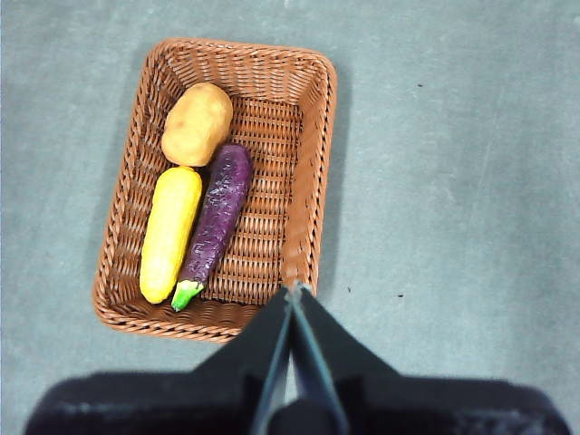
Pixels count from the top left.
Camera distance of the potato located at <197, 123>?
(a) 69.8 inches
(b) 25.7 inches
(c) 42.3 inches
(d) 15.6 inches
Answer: (d)
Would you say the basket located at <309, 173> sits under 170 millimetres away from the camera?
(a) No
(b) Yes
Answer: (a)
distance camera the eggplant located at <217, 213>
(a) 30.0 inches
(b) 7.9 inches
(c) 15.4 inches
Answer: (c)
